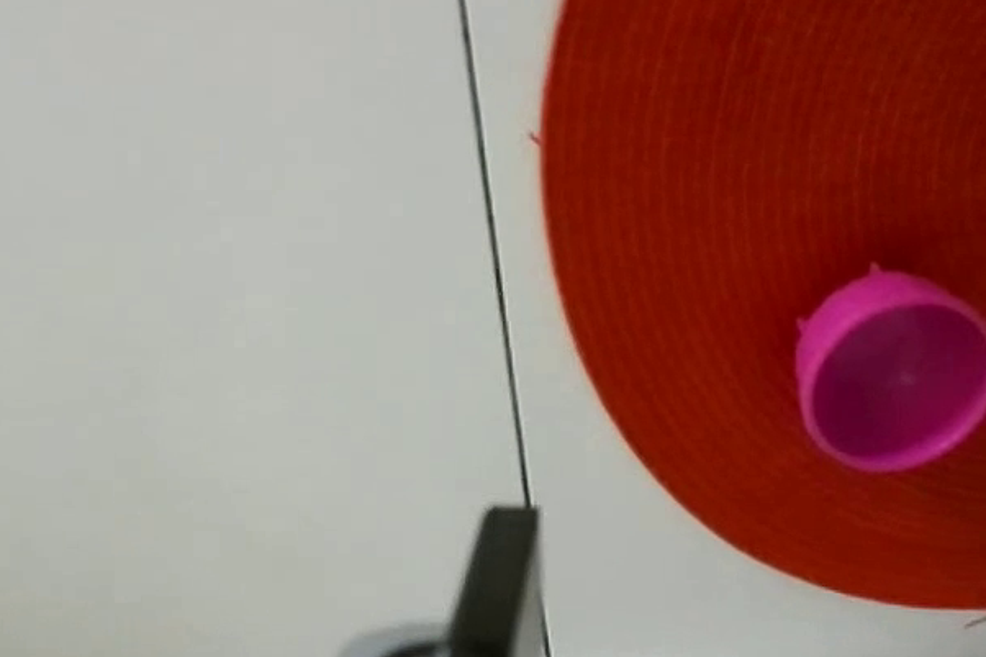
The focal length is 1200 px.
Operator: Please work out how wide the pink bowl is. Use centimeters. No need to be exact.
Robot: 6 centimetres.
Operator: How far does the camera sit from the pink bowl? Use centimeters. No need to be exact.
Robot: 36 centimetres.
